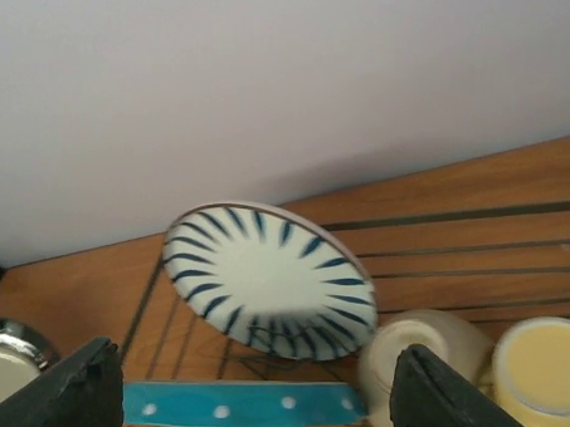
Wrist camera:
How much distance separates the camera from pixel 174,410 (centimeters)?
30.0cm
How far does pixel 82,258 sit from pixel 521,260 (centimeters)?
65.3cm
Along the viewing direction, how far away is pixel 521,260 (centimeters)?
45.6cm
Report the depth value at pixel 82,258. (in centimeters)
80.6cm
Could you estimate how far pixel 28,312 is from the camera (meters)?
0.779m
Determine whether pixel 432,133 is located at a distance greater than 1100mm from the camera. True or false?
false
